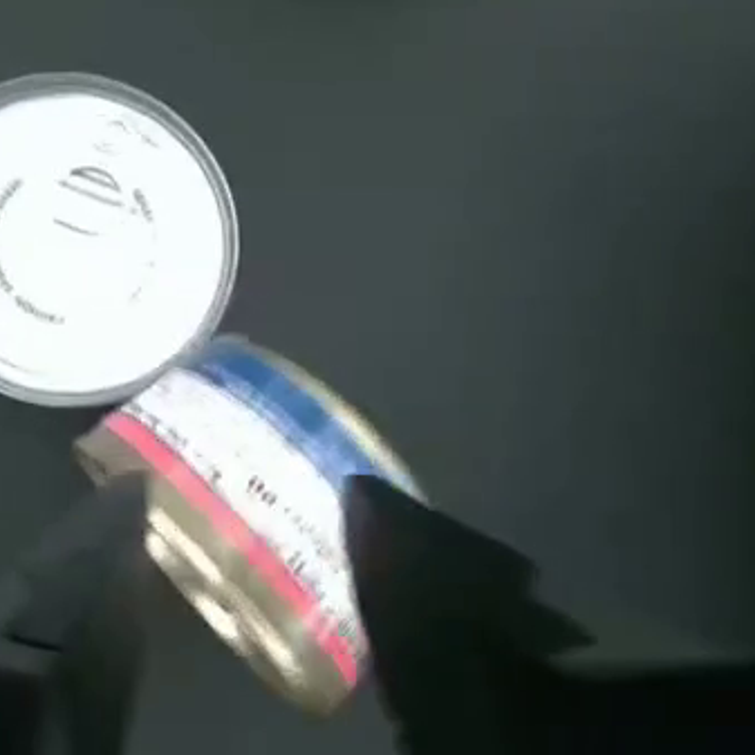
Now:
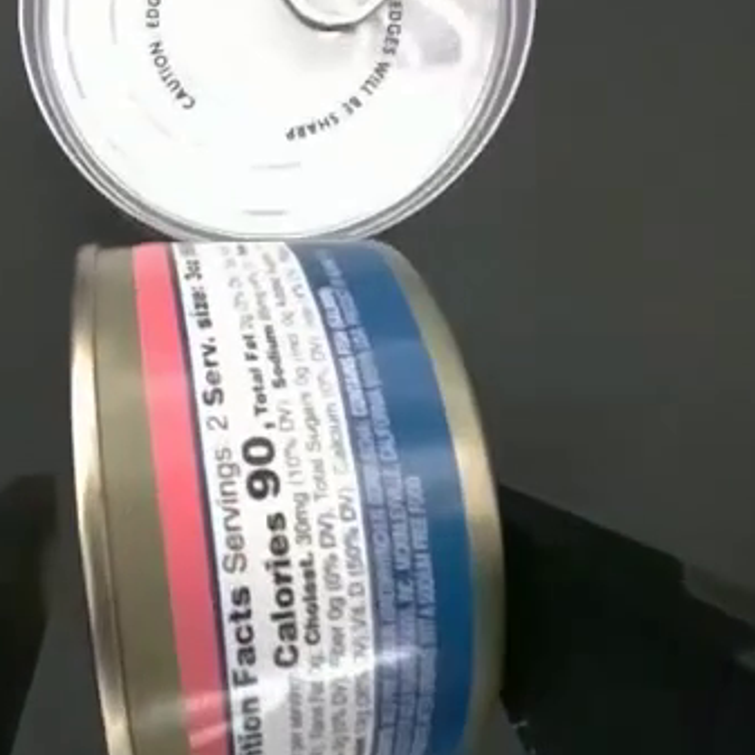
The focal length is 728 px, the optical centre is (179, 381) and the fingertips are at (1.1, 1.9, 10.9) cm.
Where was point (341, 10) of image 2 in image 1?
[107, 216]
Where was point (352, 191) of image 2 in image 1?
[185, 310]
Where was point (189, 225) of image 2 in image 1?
[108, 389]
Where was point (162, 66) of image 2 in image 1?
[30, 308]
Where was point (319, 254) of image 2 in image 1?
[205, 365]
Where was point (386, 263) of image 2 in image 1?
[241, 349]
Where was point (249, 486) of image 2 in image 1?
[265, 501]
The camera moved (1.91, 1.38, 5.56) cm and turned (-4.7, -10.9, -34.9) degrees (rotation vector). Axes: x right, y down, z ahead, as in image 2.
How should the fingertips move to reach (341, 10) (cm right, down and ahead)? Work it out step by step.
In image 1: (107, 216)
Lens distortion: small
With the camera's turn undone = (107, 216) rotated by (4.7, 10.9, 34.9) degrees = (367, 183)
Parallax in y = 183 - 10 = 173 px
Pixels from centre = 183 - 381 = -198 px
Depth = (focal length × move down - pixels from centre × move ahead) / parallax = (728 × 1.38 - (-198) × 5.56) / 173 = (1004.64 - (-1100.88)) / 173 = 2105.52 / 173 = 12.2 cm
Right of the camera = (x - centre x) × depth / focal length = (341 - 179) × 12.2 / 728 = 2.7 cm
Down from the camera = (y - centre y) × depth / focal length = (10 - 381) × 12.2 / 728 = -6.2 cm
From the fingertips = (right, down, depth) - fingertips = (2.7, -6.2, 12.2) - (1.1, 1.9, 10.9) = (1.6, -8.1, 1.3) cm
Between the fingers? no
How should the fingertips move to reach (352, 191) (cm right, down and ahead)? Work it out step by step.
In image 1: (185, 310)
Lens distortion: small
With the camera's turn undone = (185, 310) rotated by (4.7, 10.9, 34.9) degrees = (377, 309)
Parallax in y = 309 - 191 = 118 px
Pixels from centre = 309 - 381 = -72 px
Depth = (focal length × move down - pixels from centre × move ahead) / parallax = (728 × 1.38 - (-72) × 5.56) / 118 = (1004.64 - (-400.32)) / 118 = 1404.96 / 118 = 11.9 cm
Right of the camera = (x - centre x) × depth / focal length = (352 - 179) × 11.9 / 728 = 2.8 cm
Down from the camera = (y - centre y) × depth / focal length = (191 - 381) × 11.9 / 728 = -3.1 cm
From the fingertips = (right, down, depth) - fingertips = (2.8, -3.1, 11.9) - (1.1, 1.9, 10.9) = (1.7, -5.0, 1.0) cm
Between the fingers? no
